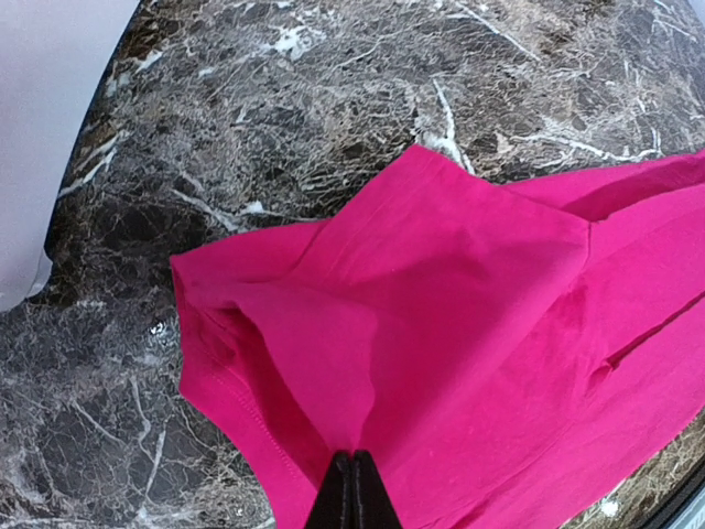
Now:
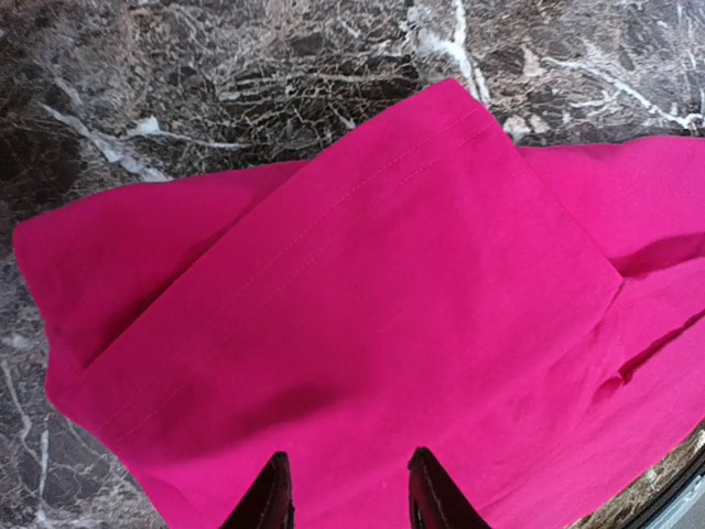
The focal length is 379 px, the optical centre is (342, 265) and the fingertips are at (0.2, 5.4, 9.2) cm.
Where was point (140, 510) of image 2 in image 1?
[238, 496]
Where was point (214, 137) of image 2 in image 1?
[300, 214]
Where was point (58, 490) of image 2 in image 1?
[166, 485]
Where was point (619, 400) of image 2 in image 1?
[613, 385]
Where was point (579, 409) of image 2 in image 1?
[578, 392]
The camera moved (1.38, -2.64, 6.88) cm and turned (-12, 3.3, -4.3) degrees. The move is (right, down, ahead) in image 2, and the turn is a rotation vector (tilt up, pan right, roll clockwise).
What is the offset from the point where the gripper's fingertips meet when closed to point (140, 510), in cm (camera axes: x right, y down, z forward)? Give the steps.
Same point in image 1: (238, 496)
Lens distortion: too large to triangulate
Depth ≈ 12.8 cm
Right of the camera ≈ -9.1 cm
Down from the camera ≈ 11.0 cm
Offset = (right, down, depth) - fingertips = (-9.1, 11.0, 12.8) - (0.2, 5.4, 9.2) = (-9.3, 5.6, 3.6) cm
Would closing now pinch that exact spot? no
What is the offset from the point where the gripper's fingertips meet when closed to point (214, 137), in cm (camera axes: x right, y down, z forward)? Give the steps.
Same point in image 1: (300, 214)
Lens distortion: too large to triangulate
Depth ≈ 11.9 cm
Right of the camera ≈ -4.4 cm
Down from the camera ≈ -4.4 cm
Offset = (right, down, depth) - fingertips = (-4.4, -4.4, 11.9) - (0.2, 5.4, 9.2) = (-4.6, -9.8, 2.7) cm
Would closing now pinch that exact spot? no
